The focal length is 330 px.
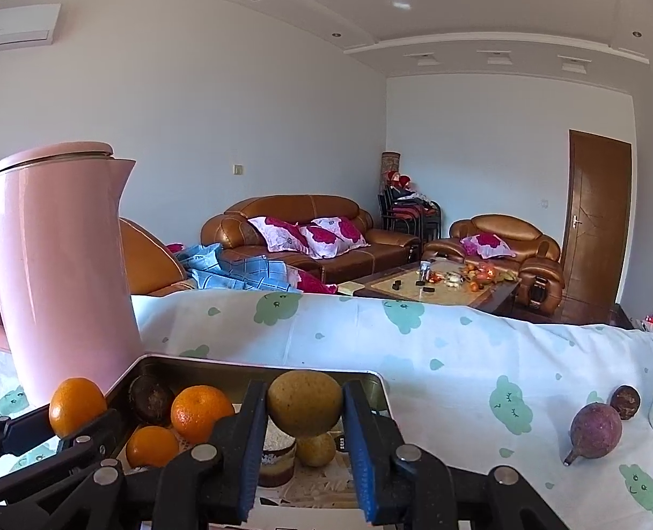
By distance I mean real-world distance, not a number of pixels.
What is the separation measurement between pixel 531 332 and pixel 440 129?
447.5cm

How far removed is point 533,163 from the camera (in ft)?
11.255

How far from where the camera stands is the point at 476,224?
3605 millimetres

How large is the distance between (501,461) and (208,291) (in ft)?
1.154

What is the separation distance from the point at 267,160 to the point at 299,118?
2.184ft

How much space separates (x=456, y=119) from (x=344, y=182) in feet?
6.037

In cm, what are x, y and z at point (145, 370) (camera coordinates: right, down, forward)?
(-15.0, 8.4, 23.3)

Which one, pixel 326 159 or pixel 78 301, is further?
pixel 326 159

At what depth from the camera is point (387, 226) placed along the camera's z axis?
13.636ft

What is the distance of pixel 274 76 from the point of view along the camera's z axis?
293.0cm

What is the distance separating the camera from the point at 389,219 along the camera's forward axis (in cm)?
410.3

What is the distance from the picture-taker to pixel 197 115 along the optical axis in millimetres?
2397

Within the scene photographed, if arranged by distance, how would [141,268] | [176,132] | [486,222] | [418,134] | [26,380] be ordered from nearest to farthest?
1. [26,380]
2. [141,268]
3. [176,132]
4. [486,222]
5. [418,134]

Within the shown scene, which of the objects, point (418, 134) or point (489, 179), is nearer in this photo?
point (489, 179)

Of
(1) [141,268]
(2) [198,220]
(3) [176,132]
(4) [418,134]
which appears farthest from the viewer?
(4) [418,134]

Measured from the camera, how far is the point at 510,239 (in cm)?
331.4

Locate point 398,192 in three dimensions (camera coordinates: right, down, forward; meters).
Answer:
(0.929, -0.940, 4.139)

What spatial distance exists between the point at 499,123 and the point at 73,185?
4.574 metres

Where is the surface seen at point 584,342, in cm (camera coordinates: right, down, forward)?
(30.6, 7.8, 29.2)

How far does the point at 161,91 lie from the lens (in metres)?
2.101

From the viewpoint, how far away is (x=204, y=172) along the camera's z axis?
2.552m

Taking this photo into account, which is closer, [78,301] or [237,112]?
[78,301]

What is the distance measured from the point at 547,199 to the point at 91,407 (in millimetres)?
4440
